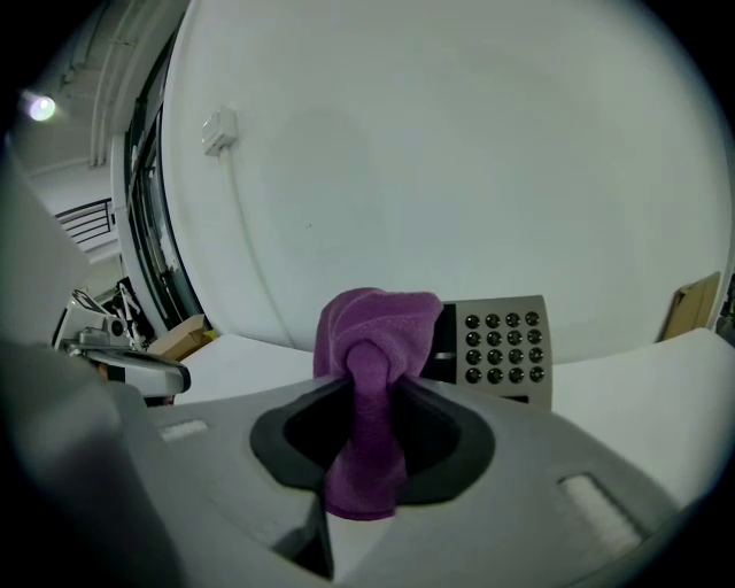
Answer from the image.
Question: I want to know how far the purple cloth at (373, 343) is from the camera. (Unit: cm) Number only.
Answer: 9.9

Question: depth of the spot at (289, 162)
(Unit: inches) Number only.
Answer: 9.3

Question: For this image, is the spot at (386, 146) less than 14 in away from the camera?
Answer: yes

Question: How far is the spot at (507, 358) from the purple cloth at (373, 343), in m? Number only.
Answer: 0.090

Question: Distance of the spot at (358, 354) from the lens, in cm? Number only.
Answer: 9.9

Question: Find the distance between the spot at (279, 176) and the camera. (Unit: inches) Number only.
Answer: 9.9

